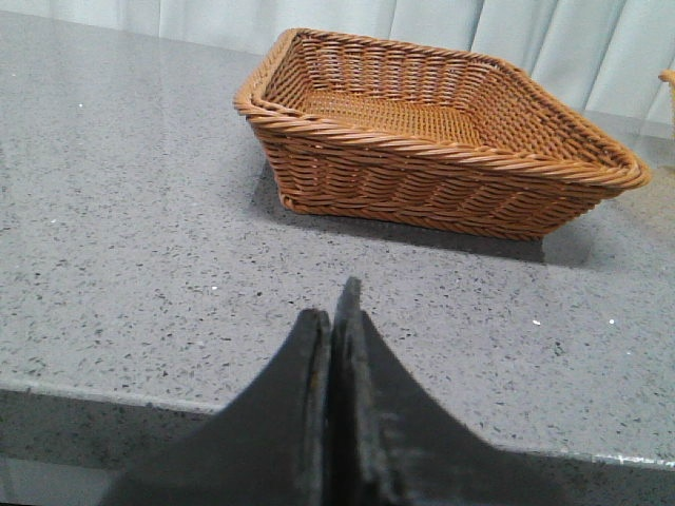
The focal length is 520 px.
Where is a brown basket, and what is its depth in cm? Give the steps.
Location: (421, 173)
Opposite edges: (239, 113), (645, 163)
Span in pixels = sqrt((645 - 239)^2 + (163 - 113)^2) = 409 px
True span ≈ 23.3 cm
Distance from the camera = focal length * true span / span in pixels = 520 * 23.3 / 409 = 29.6 cm
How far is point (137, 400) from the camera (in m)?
0.18
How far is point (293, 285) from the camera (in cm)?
25.5
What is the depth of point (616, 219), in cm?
40.0
